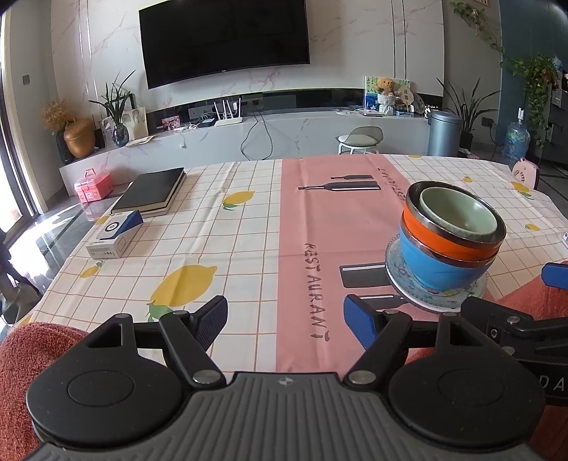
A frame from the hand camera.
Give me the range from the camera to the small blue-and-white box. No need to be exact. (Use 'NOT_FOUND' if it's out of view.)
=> 39 cm
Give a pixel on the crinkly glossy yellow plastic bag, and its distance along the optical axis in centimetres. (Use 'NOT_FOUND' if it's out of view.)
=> NOT_FOUND
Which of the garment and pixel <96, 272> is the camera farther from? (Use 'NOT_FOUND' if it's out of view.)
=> NOT_FOUND
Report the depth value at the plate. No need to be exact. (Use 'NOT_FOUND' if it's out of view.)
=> 28 cm
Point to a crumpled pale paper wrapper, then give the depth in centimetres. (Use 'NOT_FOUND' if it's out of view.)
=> NOT_FOUND
